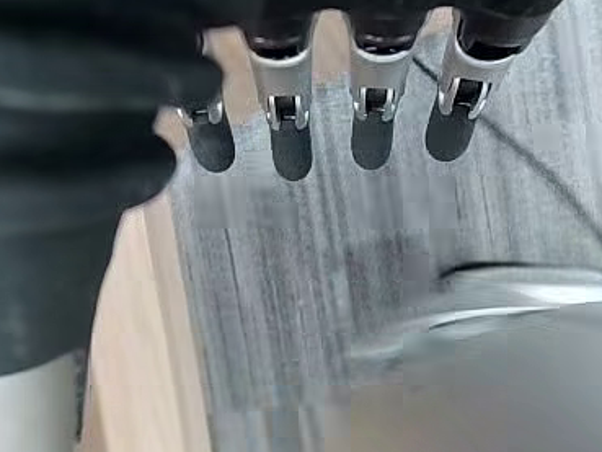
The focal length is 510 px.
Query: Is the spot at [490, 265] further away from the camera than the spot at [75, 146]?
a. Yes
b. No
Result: a.
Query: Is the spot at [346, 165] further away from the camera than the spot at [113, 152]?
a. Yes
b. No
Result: a.
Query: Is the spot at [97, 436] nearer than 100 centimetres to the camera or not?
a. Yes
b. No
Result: a.
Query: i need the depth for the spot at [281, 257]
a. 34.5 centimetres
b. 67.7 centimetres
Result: b.
